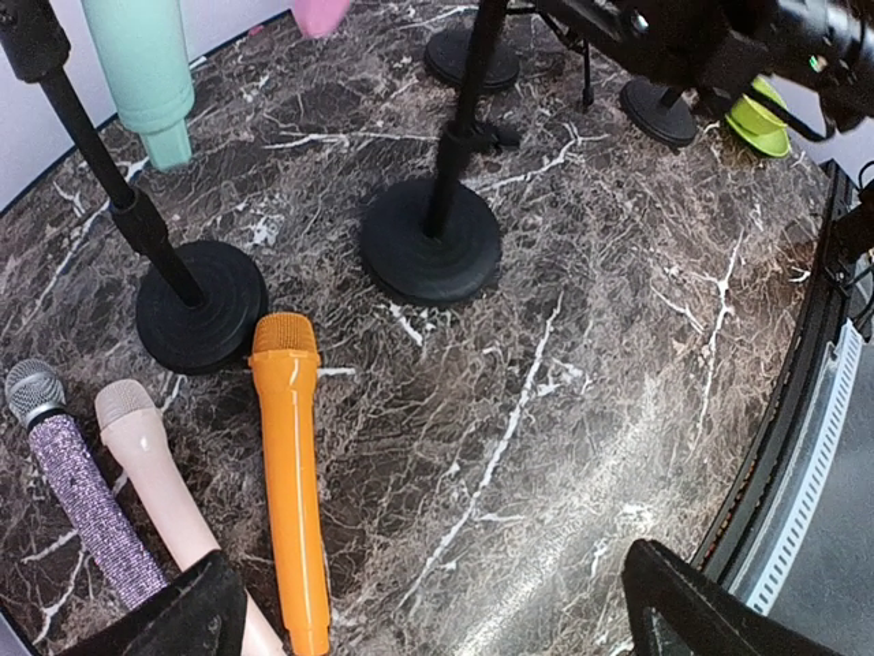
Which object is more distant from the gripper's fingertips, the glitter mic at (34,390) or the pink microphone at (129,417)?
glitter mic
The glitter mic doesn't move. Which way, right or left, does the stand at (201,304) need to travel in the image to reach it?
left
in the picture, is the pink microphone down or up relative to the stand at (201,304)?
down
